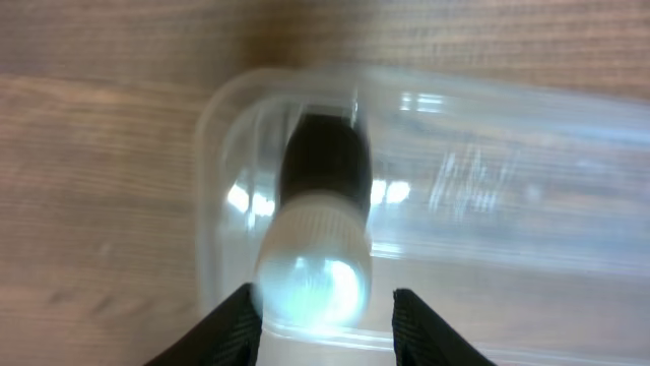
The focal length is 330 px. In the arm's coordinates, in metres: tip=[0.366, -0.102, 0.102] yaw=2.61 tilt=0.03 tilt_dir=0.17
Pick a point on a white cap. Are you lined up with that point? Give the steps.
White cap: at (312, 268)
Going straight down, the gripper lands at: (329, 158)
Offset right in the image ≈ -0.002 m
Offset up in the image ≈ 0.021 m (measured in the arm's xy plane; from this camera angle, the point appears below the landing spot)
Image right, in the arm's axes = (cos(yaw), sin(yaw)) = (cos(2.61), sin(2.61)) = (-0.862, 0.507)
Image up, in the arm's axes = (-sin(yaw), cos(yaw)) = (-0.507, -0.862)
Move = offset right × image right + offset up × image up = -0.002 × (-0.862, 0.507) + 0.021 × (-0.507, -0.862) = (-0.009, -0.019) m
New position = tip + move = (0.366, -0.102) + (-0.009, -0.019) = (0.357, -0.121) m
Distance to move = √((-0.009)² + (-0.019)²) = 0.021 m
Lined up (within 0.02 m)? 0.021 ≥ 0.02, so no
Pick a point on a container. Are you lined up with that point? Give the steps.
Container: at (509, 219)
Going straight down, the gripper lands at: (329, 158)
Offset right in the image ≈ 0.114 m
Offset up in the image ≈ -0.038 m
Image right, in the arm's axes = (cos(yaw), sin(yaw)) = (cos(2.61), sin(2.61)) = (-0.862, 0.507)
Image up, in the arm's axes = (-sin(yaw), cos(yaw)) = (-0.507, -0.862)
Move = offset right × image right + offset up × image up = 0.114 × (-0.862, 0.507) + (-0.038) × (-0.507, -0.862) = (-0.079, 0.091) m
New position = tip + move = (0.366, -0.102) + (-0.079, 0.091) = (0.287, -0.011) m
Distance to move = √((-0.079)² + 0.091²) = 0.121 m
Lined up (within 0.02 m)? 0.121 ≥ 0.02, so no
